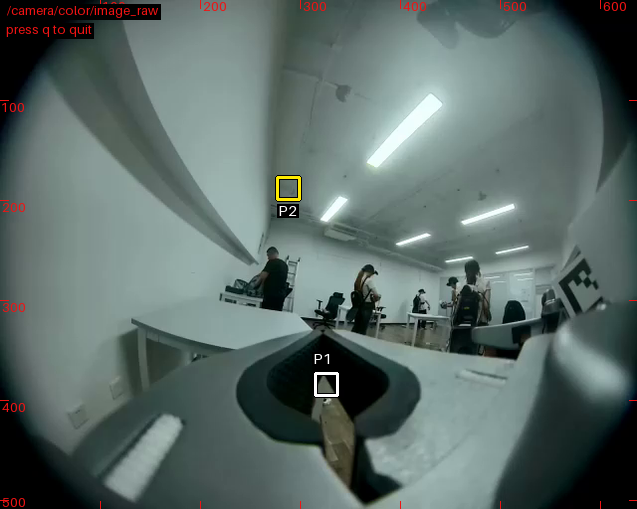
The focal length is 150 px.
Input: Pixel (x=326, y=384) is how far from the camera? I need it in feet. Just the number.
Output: 4.3
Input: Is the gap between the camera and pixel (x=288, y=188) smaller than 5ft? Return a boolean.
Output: false
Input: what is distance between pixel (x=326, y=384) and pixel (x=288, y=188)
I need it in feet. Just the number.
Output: 11.8
